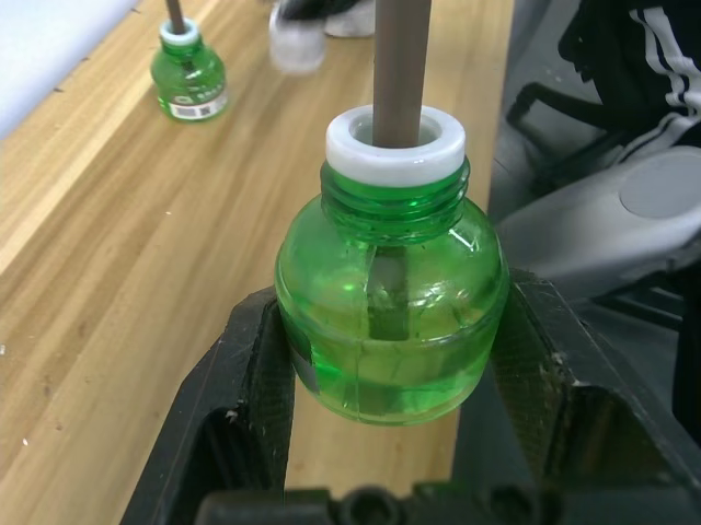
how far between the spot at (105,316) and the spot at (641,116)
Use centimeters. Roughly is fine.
About 88 centimeters.
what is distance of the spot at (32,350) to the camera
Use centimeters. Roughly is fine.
About 19 centimeters.
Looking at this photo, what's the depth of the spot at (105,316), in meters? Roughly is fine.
About 0.21 meters.
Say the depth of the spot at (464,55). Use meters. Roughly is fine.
About 0.34 meters.
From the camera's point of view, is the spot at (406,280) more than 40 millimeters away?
Yes.
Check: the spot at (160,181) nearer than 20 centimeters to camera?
No.
